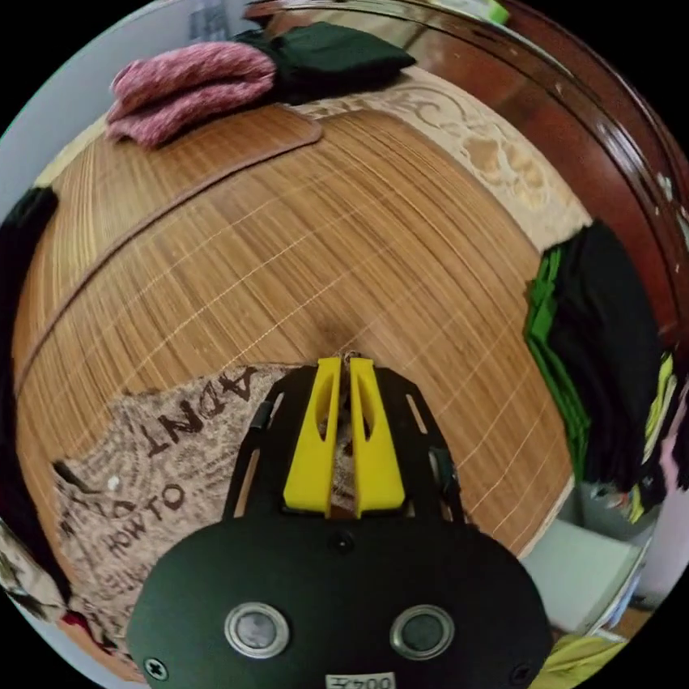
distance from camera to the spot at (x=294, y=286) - 32.6 cm
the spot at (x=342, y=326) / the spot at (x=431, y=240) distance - 24.1 cm
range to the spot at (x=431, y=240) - 38.7 cm
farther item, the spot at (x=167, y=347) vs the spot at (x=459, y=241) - The spot at (x=459, y=241)
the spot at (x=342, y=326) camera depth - 32.7 cm
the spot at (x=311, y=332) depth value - 31.7 cm
